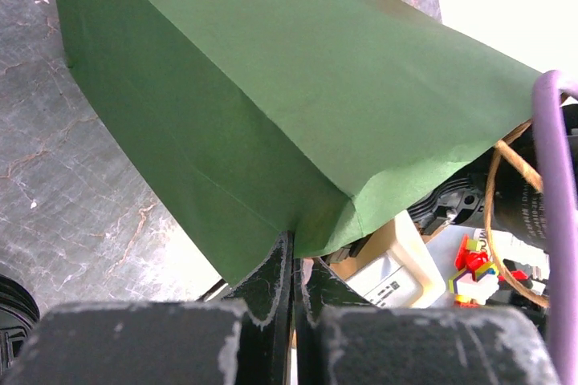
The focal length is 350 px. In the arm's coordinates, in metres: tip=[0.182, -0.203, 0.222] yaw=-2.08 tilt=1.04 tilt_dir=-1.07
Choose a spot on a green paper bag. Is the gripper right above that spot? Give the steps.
Green paper bag: pixel (274, 119)
Where the gripper would land: (133, 203)
Error right in the image ~ -0.018 m, after correcting for the viewing angle (in raw pixels, the point is right of the landing spot)
Error up in the image ~ 0.046 m
Image right, in the arm's axes = (cos(yaw), sin(yaw)) = (cos(-2.08), sin(-2.08)) = (-0.487, -0.873)
Image up, in the arm's axes = (-sin(yaw), cos(yaw)) = (0.873, -0.487)
Move = error right * image right + error up * image up = -0.018 * (-0.487, -0.873) + 0.046 * (0.873, -0.487) = (0.049, -0.007) m
Target = tip + move = (0.182, -0.203) + (0.049, -0.007) = (0.231, -0.210) m
Length of the move = sqrt(0.049**2 + (-0.007)**2) = 0.049 m
Lined up (within 0.02 m)? 0.049 >= 0.02, so no
